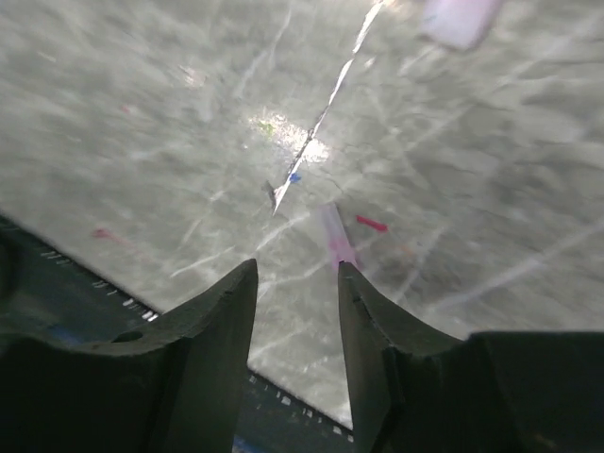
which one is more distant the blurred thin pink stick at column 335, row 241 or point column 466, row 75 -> The blurred thin pink stick at column 335, row 241 is further.
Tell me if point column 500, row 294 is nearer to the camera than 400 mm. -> yes
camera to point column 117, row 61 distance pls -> Roughly 191 mm from the viewpoint.
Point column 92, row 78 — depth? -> That's 198 mm.
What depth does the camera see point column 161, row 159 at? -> 205 mm from the camera.
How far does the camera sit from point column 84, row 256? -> The camera is 246 mm from point column 84, row 256.
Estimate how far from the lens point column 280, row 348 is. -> Estimated at 230 mm.
